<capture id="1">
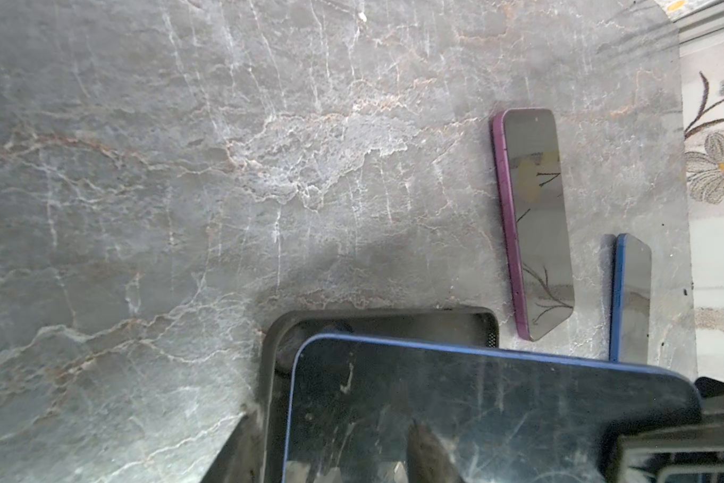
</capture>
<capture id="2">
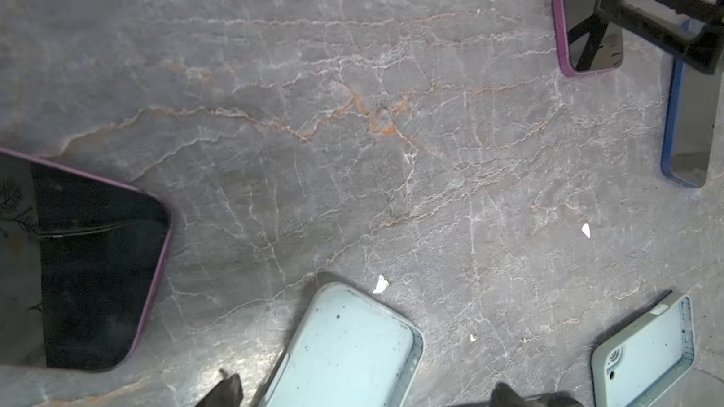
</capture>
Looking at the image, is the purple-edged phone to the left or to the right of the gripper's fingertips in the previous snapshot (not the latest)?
Right
